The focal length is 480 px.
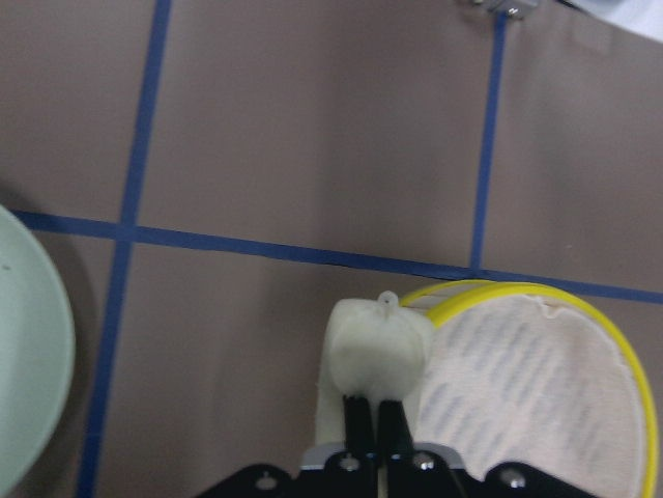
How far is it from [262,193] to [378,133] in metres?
0.096

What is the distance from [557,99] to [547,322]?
0.615 feet

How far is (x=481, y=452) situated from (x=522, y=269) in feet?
0.458

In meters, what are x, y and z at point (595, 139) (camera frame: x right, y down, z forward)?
(0.217, -0.092, 0.399)

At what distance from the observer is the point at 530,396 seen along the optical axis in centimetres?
32.3

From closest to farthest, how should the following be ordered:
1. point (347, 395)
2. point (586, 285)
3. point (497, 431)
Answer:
point (347, 395) < point (497, 431) < point (586, 285)

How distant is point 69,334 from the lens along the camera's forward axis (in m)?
0.273

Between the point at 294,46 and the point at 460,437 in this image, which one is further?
the point at 294,46

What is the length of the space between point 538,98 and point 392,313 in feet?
0.962

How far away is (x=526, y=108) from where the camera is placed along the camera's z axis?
0.382m

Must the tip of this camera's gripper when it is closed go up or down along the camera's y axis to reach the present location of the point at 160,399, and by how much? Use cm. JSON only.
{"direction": "down", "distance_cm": 3.2}

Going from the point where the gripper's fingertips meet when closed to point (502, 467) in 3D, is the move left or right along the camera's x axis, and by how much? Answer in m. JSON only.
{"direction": "right", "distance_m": 0.025}

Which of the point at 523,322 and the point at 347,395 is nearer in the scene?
the point at 347,395

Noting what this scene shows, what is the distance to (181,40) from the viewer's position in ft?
1.021

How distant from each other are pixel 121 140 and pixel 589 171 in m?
0.355

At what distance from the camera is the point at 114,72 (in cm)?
29.7

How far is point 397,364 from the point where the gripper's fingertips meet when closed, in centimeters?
2.1

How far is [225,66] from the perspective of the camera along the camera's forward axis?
318 millimetres

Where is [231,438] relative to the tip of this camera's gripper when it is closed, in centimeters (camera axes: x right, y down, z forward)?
(-7.6, 5.9, 13.9)

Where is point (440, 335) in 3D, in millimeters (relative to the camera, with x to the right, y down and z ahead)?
(67, 53, 301)

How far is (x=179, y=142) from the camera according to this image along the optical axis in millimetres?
305

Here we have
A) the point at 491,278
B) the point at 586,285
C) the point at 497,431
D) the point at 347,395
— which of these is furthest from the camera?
the point at 586,285

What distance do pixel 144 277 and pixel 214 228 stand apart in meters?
0.052

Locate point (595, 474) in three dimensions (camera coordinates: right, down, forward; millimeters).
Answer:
(179, 154, 329)

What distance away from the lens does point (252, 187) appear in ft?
1.036

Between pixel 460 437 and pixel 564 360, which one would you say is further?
pixel 564 360

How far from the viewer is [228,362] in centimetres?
30.2
